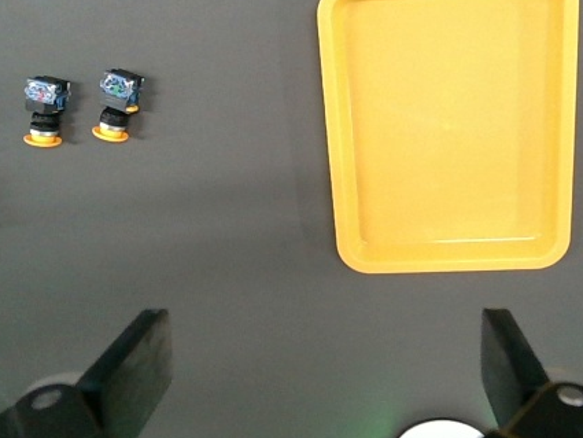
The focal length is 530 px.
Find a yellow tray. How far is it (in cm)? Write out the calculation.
Pixel: (449, 66)
Opposite edges: (327, 129), (574, 114)
Size in pixels = √((574 - 327)² + (129 - 114)²) = 247 px
Actual size ≈ 26.5 cm
Distance from the camera = focal length · actual size / size in pixels = 530 · 26.5 / 247 = 56.9 cm
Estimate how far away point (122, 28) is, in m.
0.60
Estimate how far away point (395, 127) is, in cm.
60.5
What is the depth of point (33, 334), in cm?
72.5
